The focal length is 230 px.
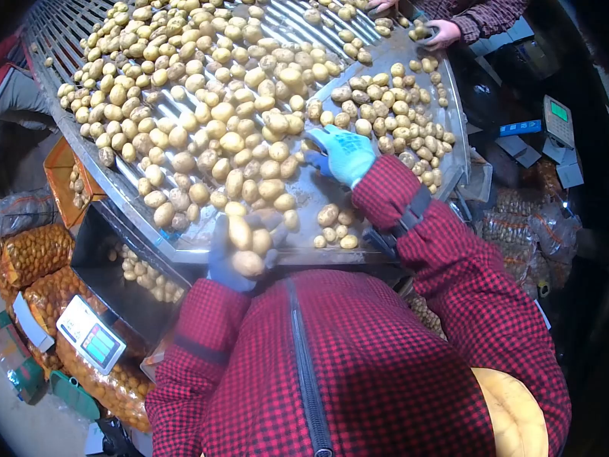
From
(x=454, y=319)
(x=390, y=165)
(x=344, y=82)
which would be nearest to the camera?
(x=454, y=319)

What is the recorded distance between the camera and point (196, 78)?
0.371 meters

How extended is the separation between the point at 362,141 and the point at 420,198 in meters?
0.132

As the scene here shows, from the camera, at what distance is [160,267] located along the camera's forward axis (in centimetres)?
49.8

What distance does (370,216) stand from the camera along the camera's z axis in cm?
32.9

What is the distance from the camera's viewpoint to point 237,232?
1.115 ft

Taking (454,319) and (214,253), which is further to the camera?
(214,253)

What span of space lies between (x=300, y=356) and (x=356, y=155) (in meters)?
0.286

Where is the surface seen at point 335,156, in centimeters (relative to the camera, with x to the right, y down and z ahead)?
(4.8, -11.1, 34.8)

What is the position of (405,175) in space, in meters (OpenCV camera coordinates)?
(0.142, -0.074, 0.301)

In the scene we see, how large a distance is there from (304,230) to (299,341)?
1.016 feet

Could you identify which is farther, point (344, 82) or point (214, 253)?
point (344, 82)

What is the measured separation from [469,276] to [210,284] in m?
0.367

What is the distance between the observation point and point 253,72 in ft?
1.294

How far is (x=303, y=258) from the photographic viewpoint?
1.490ft

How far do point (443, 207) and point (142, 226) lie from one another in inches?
20.13

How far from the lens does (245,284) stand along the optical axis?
0.359m

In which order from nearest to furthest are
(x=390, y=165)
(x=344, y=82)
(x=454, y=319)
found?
(x=454, y=319), (x=390, y=165), (x=344, y=82)

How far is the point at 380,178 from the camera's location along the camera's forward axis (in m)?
0.306

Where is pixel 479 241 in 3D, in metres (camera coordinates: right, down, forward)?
(0.239, 0.017, 0.254)

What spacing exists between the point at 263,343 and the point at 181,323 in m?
0.180

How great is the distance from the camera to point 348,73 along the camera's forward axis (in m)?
0.459

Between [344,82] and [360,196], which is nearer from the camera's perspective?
[360,196]
